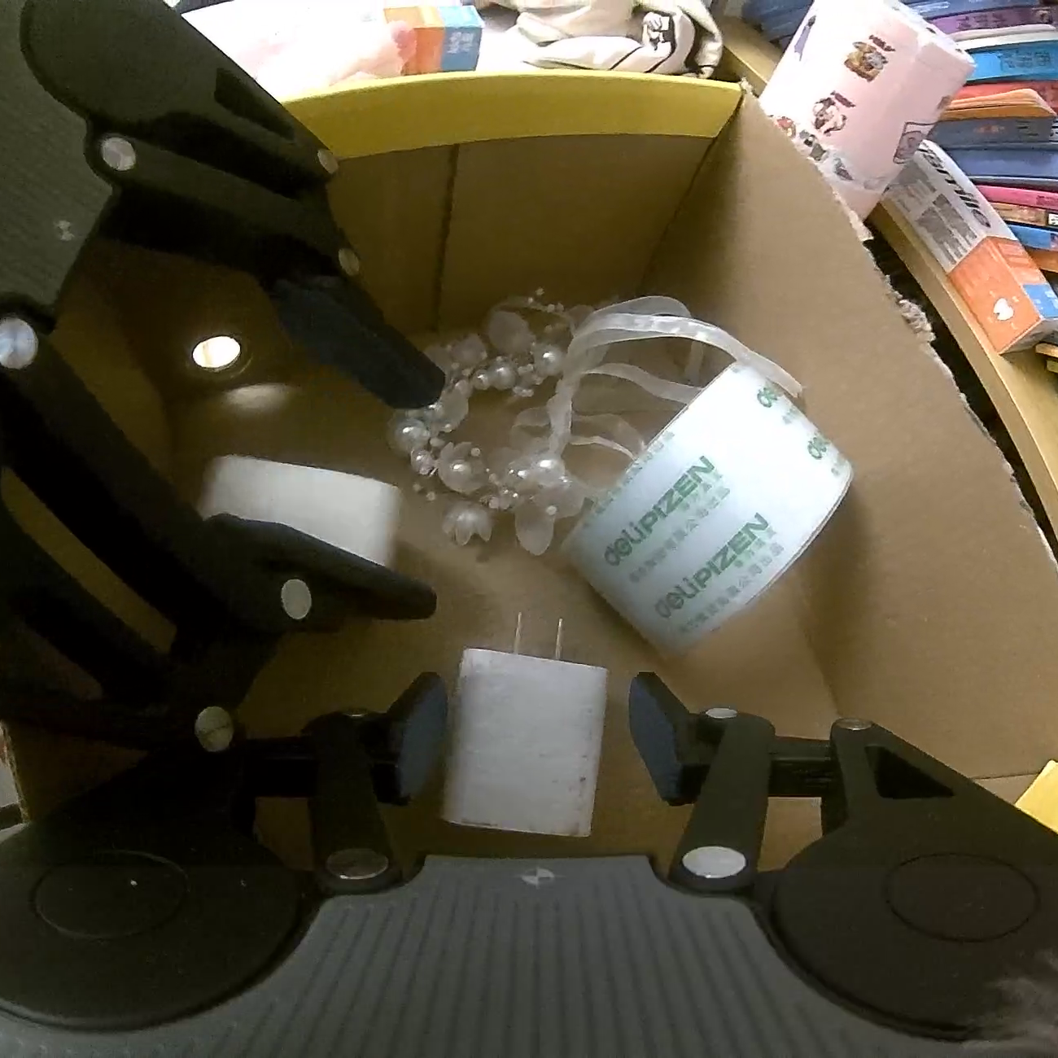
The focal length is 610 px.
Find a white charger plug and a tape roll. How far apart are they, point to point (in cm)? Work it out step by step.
White charger plug: at (526, 741), depth: about 13.3 cm
Tape roll: at (710, 522), depth: about 13.9 cm
Difference across the image: about 6.6 cm
Depth difference = 13.9 - 13.3 = 0.6 cm
Total distance = sqrt(difference across the image^2 + depth difference^2) = sqrt(6.6^2 + 0.6^2) = 6.6 cm
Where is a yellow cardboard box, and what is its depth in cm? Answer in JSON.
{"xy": [555, 90], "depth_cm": 13.7}
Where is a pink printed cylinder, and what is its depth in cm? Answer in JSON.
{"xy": [864, 90], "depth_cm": 18.4}
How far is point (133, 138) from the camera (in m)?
0.067
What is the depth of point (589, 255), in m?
0.213
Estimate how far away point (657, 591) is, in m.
0.150
